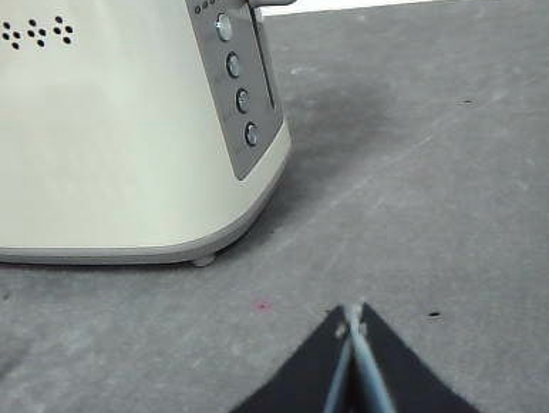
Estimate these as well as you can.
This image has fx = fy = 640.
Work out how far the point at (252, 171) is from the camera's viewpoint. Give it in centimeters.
37.7 cm
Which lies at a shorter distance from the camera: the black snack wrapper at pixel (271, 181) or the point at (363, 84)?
The camera can't see the black snack wrapper from here.
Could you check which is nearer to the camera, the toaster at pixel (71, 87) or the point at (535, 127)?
the toaster at pixel (71, 87)
